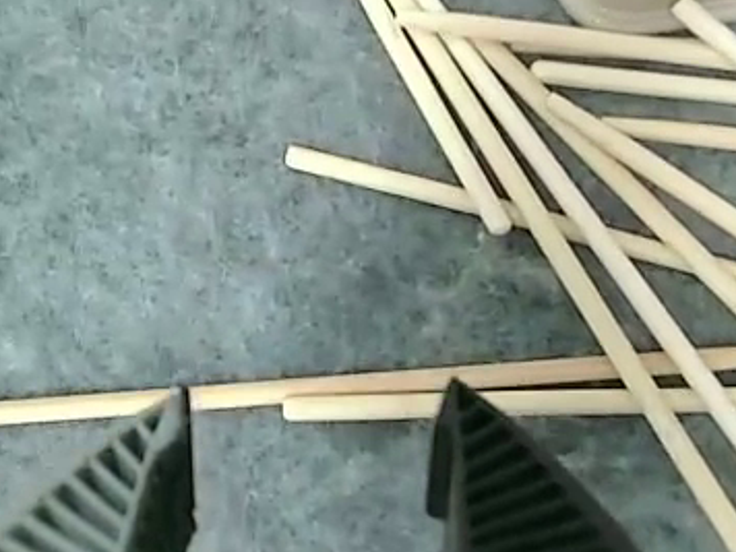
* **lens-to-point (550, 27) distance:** 217 mm
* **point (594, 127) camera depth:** 215 mm
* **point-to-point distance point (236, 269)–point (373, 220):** 34 mm
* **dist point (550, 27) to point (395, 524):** 118 mm
